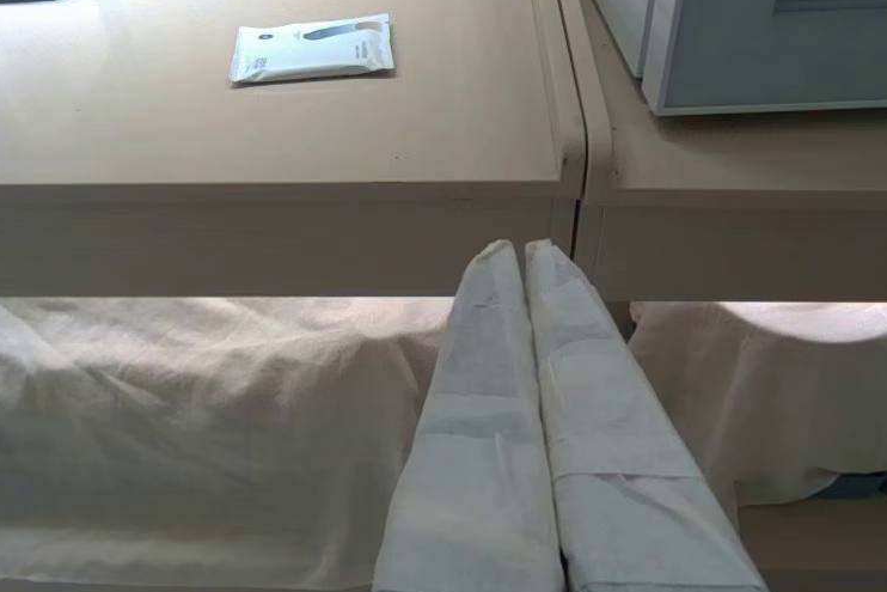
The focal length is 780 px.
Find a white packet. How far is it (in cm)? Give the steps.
Position in the image: (307, 50)
Opposite edges: (234, 57), (390, 42)
Size in the image = √((390 - 234)² + (57 - 42)²) = 157 px
Physical size ≈ 12.3 cm
Depth = focal length × physical size / size in the image = 780 × 12.3 / 157 = 61.1 cm
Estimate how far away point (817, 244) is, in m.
0.510
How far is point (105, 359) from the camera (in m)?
0.824
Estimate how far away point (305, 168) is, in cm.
49.8
